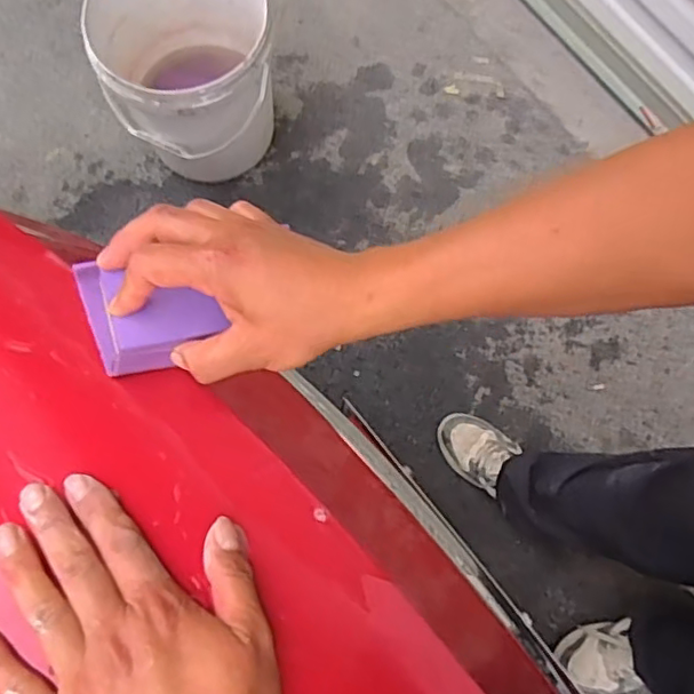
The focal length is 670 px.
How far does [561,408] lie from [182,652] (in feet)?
3.708

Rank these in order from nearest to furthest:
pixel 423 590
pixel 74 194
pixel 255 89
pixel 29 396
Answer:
pixel 29 396 → pixel 423 590 → pixel 255 89 → pixel 74 194

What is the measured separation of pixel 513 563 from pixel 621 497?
0.410 metres

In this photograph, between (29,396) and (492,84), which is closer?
(29,396)

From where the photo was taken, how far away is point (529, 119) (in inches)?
58.28

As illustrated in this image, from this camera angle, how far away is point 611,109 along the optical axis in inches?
58.95

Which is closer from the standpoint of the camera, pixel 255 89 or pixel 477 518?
pixel 255 89

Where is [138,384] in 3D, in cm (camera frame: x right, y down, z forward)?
(-12.4, 2.2, 40.3)

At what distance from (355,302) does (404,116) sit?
122.1cm

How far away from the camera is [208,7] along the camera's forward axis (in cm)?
129.9

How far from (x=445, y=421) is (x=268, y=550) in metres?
0.909

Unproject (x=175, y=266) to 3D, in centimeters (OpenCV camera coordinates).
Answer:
(-9.3, -4.4, 36.4)

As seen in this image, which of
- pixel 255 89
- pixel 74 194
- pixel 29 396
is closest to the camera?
pixel 29 396

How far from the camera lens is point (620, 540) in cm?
90.5

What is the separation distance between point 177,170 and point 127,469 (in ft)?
3.803

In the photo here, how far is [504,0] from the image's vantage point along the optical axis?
1554mm

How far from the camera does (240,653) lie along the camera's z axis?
0.315 meters

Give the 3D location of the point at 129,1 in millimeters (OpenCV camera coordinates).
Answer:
(-398, -632, 1206)

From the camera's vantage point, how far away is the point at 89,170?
4.800 ft

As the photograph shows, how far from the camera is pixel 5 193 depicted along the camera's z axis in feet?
4.763

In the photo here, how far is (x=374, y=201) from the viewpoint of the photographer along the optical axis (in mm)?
1427

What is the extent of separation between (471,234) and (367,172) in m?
1.140

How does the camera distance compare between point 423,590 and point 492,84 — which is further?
point 492,84
